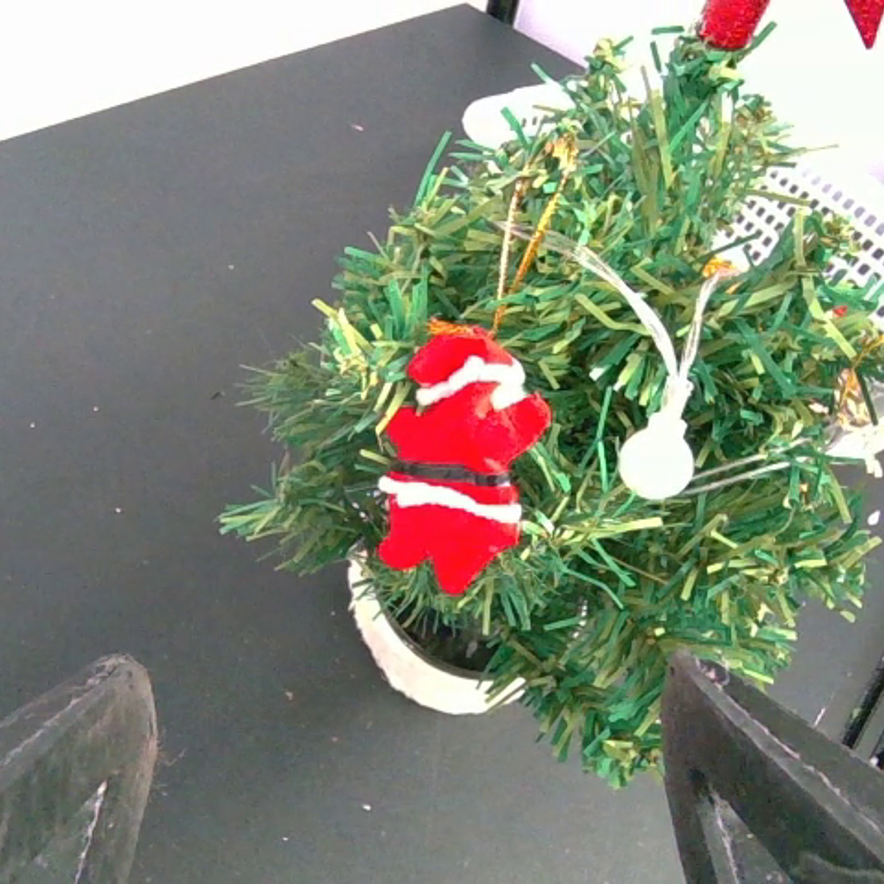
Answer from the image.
Q: Mirror the photo across its vertical centre line. From the white ball, which way is the red Santa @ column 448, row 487 now, right or left?
A: Right
Q: Splitting the image down the middle and listing items per half, on which half's list, right or left, does the white ball appear?
A: Right
